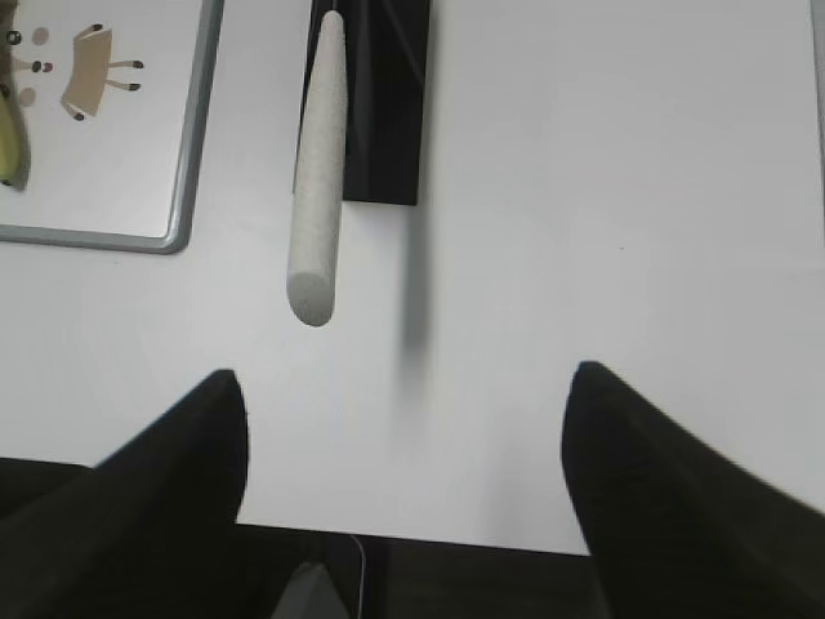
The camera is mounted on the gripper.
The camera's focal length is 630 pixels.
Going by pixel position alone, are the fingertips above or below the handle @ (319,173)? Below
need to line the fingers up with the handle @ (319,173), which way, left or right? Left
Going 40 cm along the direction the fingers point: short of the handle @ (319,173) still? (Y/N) N
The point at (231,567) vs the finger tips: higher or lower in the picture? Lower
